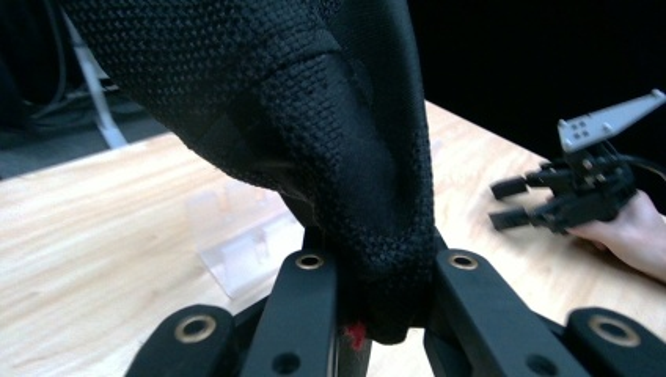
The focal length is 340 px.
Does the spot at x=420, y=204 appear deeper in the image than the spot at x=453, y=239? True or false?

False.

Camera distance of the spot at x=154, y=209? Answer in a sentence.

From the lens, the spot at x=154, y=209 is about 14.5 inches away.

What's the 3D distance the spot at x=453, y=239 to the spot at x=445, y=278? Answer in a sentence.

The actual distance between the spot at x=453, y=239 and the spot at x=445, y=278 is close to 13.4 inches.

Which is nearest the camera out of the spot at x=76, y=132 and the spot at x=380, y=118? Answer in a sentence.

Measured from the camera, the closer of the spot at x=76, y=132 and the spot at x=380, y=118 is the spot at x=380, y=118.

